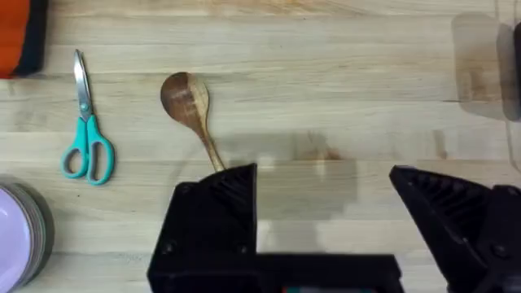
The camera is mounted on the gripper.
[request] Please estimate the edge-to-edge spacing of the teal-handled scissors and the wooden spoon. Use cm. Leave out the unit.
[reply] 9.4
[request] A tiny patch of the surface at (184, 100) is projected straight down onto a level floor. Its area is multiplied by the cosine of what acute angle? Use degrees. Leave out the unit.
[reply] 7
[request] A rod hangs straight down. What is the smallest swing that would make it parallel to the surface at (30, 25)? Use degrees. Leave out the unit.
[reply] 17
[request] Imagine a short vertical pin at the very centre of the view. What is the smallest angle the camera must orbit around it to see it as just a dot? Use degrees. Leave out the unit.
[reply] 4
